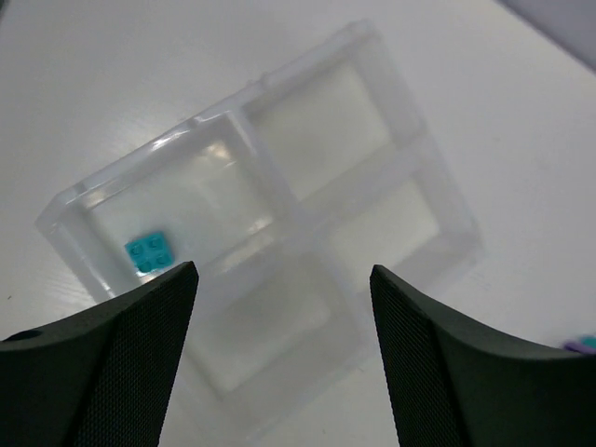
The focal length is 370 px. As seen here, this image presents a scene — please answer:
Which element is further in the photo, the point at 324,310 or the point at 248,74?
the point at 324,310

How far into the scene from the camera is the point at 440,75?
410 millimetres

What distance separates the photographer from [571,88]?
1.517 feet

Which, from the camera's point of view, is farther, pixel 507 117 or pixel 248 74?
pixel 507 117

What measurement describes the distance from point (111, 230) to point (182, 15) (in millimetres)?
208

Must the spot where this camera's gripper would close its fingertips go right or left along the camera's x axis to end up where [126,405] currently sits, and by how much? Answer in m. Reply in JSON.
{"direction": "left", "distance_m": 0.037}

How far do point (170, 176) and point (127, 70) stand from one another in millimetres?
101

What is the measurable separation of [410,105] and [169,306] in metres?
0.32

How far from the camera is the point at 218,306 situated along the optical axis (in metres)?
0.28

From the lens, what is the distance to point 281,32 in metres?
0.36

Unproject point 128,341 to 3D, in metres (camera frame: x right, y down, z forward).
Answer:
(-0.043, 0.029, 0.092)

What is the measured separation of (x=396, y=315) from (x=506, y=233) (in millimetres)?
408

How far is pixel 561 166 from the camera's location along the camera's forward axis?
18.34 inches

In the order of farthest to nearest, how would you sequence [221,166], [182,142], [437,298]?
[437,298] → [221,166] → [182,142]

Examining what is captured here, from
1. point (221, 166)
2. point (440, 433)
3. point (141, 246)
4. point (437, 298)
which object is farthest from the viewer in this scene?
point (437, 298)

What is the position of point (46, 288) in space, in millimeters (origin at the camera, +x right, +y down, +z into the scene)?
(-220, 55, 317)

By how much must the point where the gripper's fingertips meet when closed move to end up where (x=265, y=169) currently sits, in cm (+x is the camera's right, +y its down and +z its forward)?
(-1.8, -6.1, 13.2)

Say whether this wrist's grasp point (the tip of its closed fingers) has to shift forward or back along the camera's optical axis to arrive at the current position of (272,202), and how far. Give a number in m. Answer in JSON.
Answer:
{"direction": "forward", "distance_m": 0.177}

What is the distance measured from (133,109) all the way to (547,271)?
0.52 m

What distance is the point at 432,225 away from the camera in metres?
0.42

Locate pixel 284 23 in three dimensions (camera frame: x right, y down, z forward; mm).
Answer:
(-12, -200, 359)

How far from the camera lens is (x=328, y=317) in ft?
1.26

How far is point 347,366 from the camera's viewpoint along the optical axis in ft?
1.02

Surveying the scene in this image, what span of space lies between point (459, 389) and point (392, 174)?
0.901ft

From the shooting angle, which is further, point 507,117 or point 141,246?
point 507,117

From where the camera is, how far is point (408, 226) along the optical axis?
16.13 inches

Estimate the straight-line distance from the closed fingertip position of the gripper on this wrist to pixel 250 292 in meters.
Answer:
0.22
